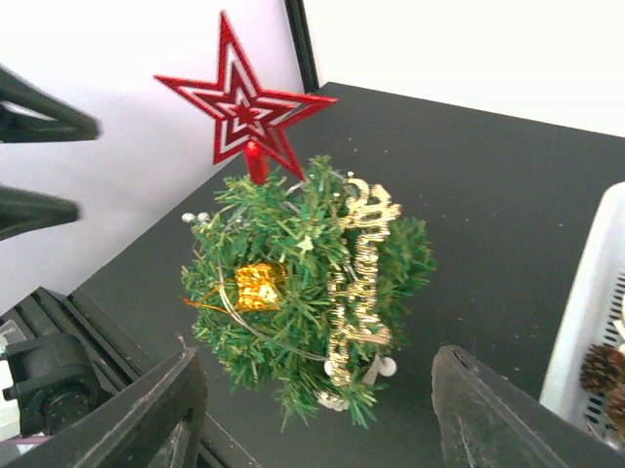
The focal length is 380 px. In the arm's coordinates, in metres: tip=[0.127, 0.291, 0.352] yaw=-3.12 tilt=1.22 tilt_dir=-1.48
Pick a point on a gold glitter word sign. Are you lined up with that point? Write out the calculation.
Gold glitter word sign: at (372, 216)
Spot straight below the gripper: below the picture
Error right in the picture ≈ 0.020 m
Error up in the picture ≈ 0.132 m
Picture right, in the arm's axes = (cos(yaw), sin(yaw)) = (cos(-3.12), sin(-3.12)) = (-1.000, -0.022)
Picture up, in the arm's axes = (-sin(yaw), cos(yaw)) = (0.022, -1.000)
Move = error right * picture right + error up * picture up = 0.020 * (-1.000, -0.022) + 0.132 * (0.022, -1.000) = (-0.017, -0.132) m
Goal = tip + move = (0.127, 0.291) + (-0.017, -0.132) = (0.110, 0.159) m
Distance to move = sqrt((-0.017)^2 + (-0.132)^2) = 0.133 m
Lined up (within 0.02 m)? 0.133 >= 0.02, so no
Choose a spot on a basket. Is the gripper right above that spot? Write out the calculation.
Basket: at (578, 411)
Spot straight below the gripper: below the picture
Error right in the picture ≈ 0.192 m
Error up in the picture ≈ 0.088 m
Picture right, in the arm's axes = (cos(yaw), sin(yaw)) = (cos(-3.12), sin(-3.12)) = (-1.000, -0.022)
Picture up, in the arm's axes = (-sin(yaw), cos(yaw)) = (0.022, -1.000)
Move = error right * picture right + error up * picture up = 0.192 * (-1.000, -0.022) + 0.088 * (0.022, -1.000) = (-0.190, -0.092) m
Goal = tip + move = (0.127, 0.291) + (-0.190, -0.092) = (-0.063, 0.199) m
Distance to move = sqrt((-0.190)^2 + (-0.092)^2) = 0.211 m
Lined up (within 0.02 m)? 0.211 >= 0.02, so no
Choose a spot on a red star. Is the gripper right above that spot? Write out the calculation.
Red star: at (248, 112)
Spot straight below the gripper: below the picture
Error right in the picture ≈ -0.034 m
Error up in the picture ≈ 0.131 m
Picture right, in the arm's axes = (cos(yaw), sin(yaw)) = (cos(-3.12), sin(-3.12)) = (-1.000, -0.022)
Picture up, in the arm's axes = (-sin(yaw), cos(yaw)) = (0.022, -1.000)
Move = error right * picture right + error up * picture up = -0.034 * (-1.000, -0.022) + 0.131 * (0.022, -1.000) = (0.037, -0.130) m
Goal = tip + move = (0.127, 0.291) + (0.037, -0.130) = (0.164, 0.161) m
Distance to move = sqrt(0.037^2 + (-0.130)^2) = 0.135 m
Lined up (within 0.02 m)? 0.135 >= 0.02, so no
